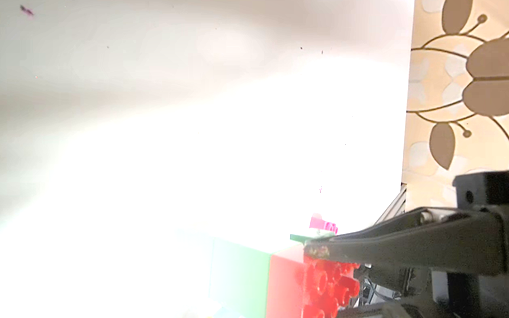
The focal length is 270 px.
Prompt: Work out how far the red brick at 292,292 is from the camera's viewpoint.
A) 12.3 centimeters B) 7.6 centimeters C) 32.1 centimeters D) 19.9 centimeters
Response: A

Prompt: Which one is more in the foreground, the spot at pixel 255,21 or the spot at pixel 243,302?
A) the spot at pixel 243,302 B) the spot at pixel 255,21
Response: A

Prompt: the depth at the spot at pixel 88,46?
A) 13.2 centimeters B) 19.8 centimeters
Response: A

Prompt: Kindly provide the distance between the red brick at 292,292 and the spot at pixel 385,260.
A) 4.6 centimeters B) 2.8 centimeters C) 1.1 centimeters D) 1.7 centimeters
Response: A

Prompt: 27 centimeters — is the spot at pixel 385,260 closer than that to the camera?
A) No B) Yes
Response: B

